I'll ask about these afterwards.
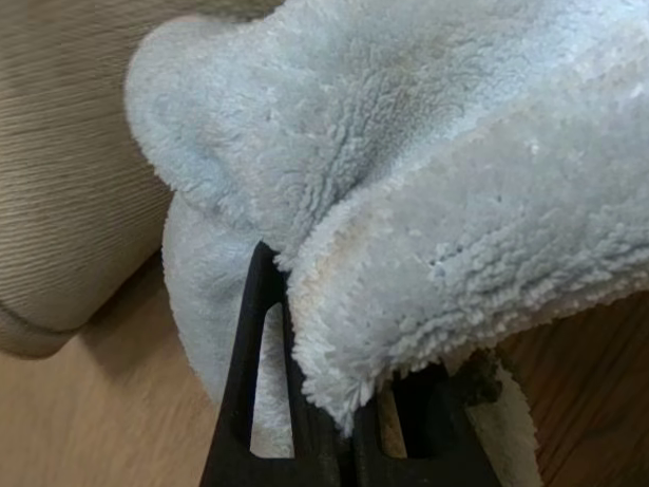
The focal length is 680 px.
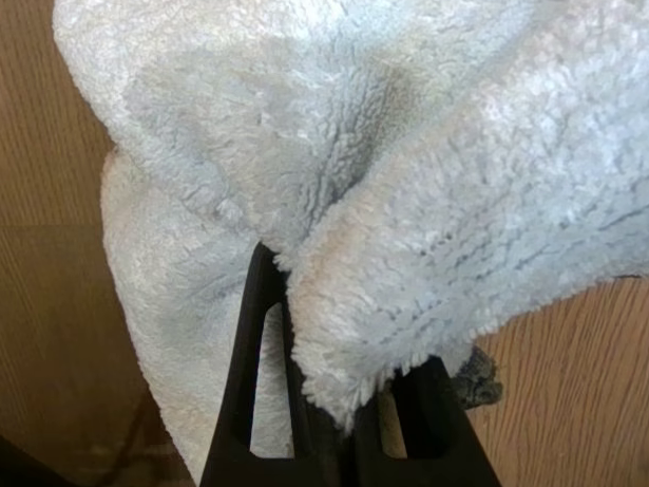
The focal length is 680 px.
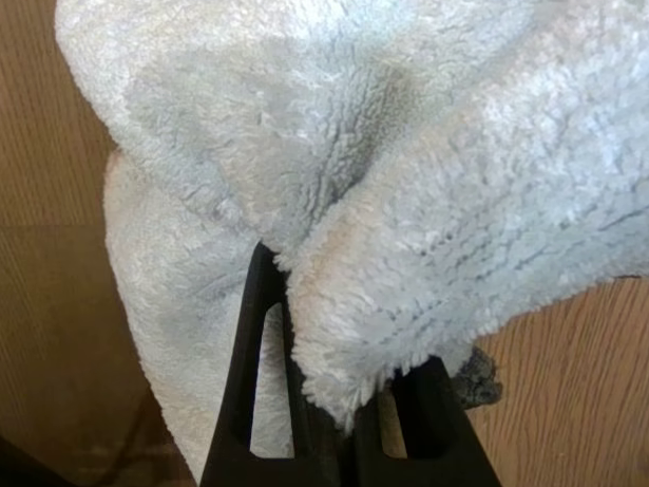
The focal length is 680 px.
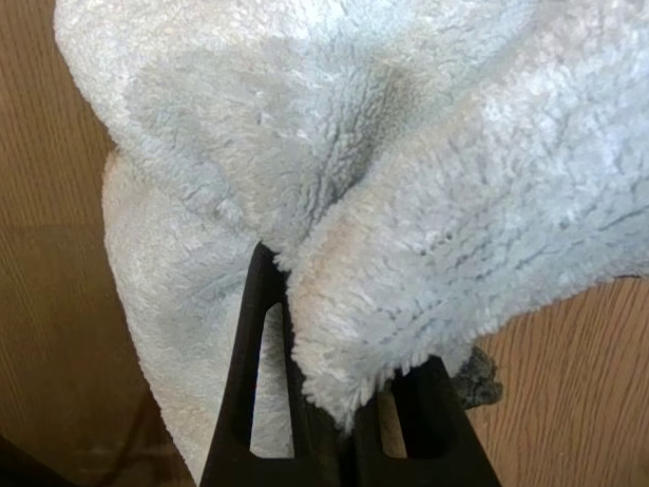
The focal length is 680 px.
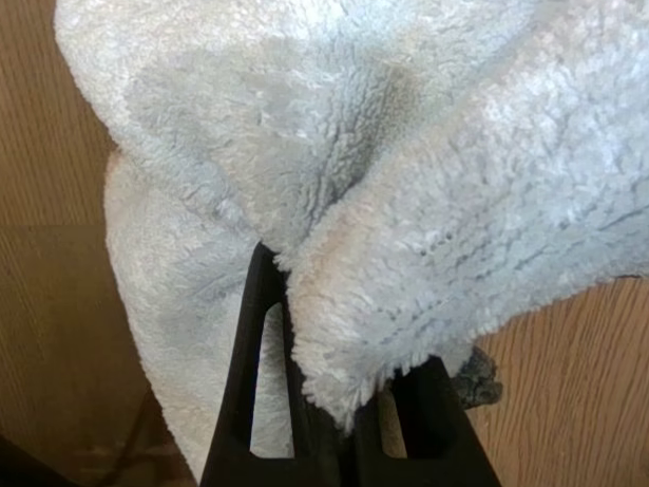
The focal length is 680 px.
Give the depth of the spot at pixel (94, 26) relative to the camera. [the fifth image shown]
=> I'd estimate 129 mm.
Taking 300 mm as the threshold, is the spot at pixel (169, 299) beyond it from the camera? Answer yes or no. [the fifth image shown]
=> no
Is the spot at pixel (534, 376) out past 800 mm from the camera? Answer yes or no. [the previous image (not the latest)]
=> no
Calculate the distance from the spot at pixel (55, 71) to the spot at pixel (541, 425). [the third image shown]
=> Approximately 449 mm.
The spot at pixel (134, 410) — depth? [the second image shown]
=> It's 516 mm away.
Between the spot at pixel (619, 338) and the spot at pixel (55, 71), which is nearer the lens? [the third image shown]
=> The spot at pixel (55, 71) is nearer the lens.
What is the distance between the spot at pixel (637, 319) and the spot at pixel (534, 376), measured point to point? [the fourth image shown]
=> roughly 86 mm
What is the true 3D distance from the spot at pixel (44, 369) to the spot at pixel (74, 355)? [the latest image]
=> Around 28 mm.
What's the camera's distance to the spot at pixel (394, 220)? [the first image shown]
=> 86 mm, roughly.
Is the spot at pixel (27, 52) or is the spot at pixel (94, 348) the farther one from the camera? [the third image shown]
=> The farther one is the spot at pixel (94, 348).
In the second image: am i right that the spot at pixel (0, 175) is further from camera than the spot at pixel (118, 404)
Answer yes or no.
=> no
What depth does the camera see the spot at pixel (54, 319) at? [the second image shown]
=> Roughly 485 mm.
